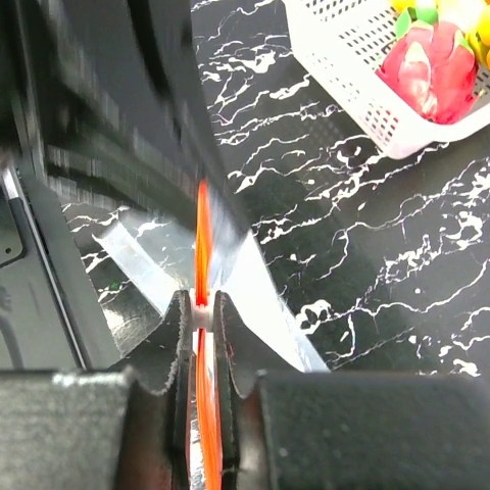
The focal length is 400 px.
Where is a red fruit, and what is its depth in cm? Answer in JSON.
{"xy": [430, 65], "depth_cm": 36.8}
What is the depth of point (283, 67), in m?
0.491
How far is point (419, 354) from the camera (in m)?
0.373
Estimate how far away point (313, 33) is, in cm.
38.0
